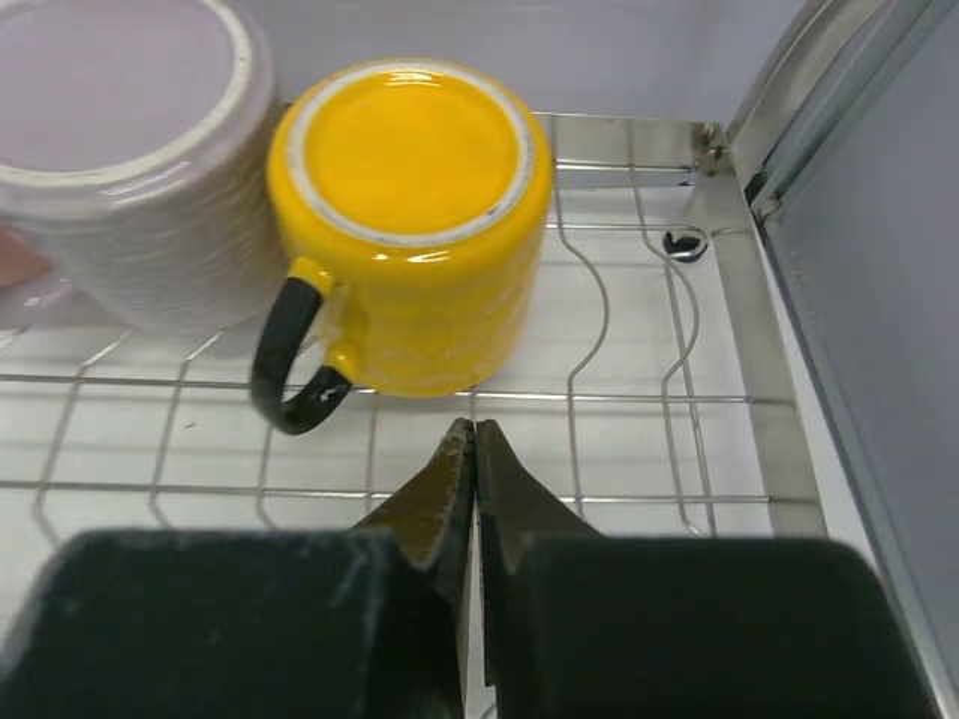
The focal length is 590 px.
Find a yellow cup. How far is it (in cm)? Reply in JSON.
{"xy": [411, 168], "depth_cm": 16.5}
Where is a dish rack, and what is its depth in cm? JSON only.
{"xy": [645, 397], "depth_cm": 27.8}
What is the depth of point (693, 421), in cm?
27.5
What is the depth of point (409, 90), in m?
0.172
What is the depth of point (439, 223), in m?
0.156
